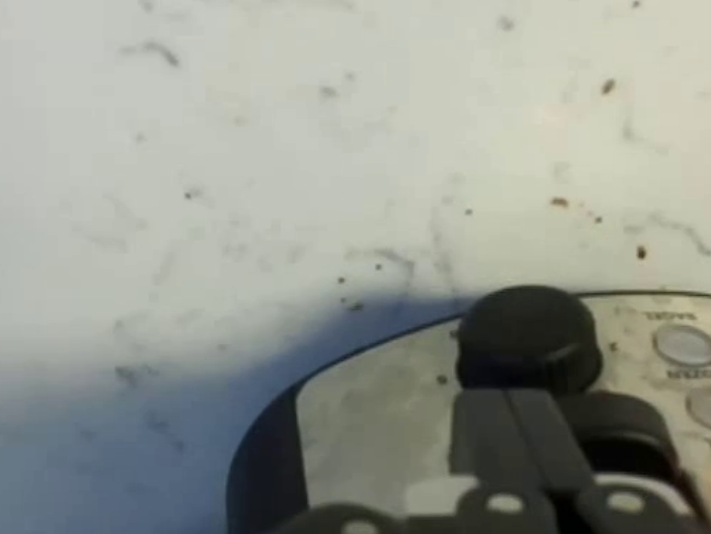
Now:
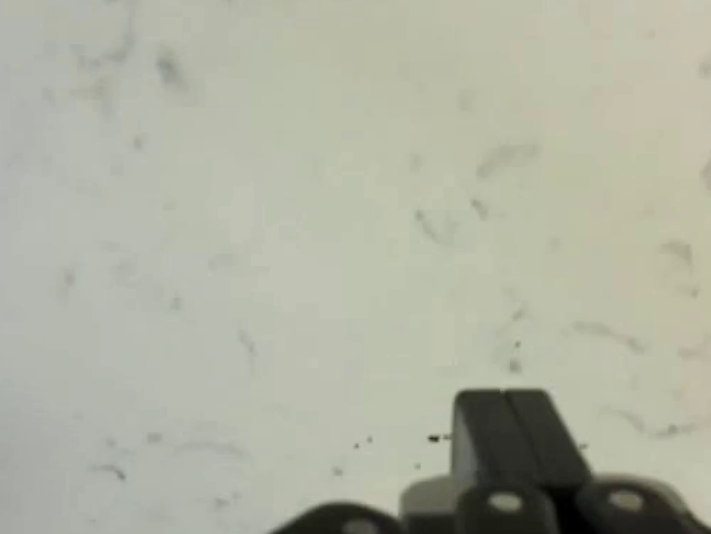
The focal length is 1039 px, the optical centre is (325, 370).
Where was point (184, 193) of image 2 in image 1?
out of view
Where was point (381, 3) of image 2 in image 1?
out of view
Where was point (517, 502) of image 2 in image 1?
on the gripper
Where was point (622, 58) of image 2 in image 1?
out of view
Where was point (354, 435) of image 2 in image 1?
out of view
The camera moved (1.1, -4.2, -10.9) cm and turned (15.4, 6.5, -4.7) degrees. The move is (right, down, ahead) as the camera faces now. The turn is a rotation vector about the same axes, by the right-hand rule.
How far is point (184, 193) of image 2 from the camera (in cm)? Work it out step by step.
Same point in image 1: out of view, so can't triangulate
Estimated depth ≈ 29.2 cm
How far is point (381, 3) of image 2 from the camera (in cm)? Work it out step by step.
Same point in image 1: out of view, so can't triangulate
Estimated depth ≈ 27.9 cm
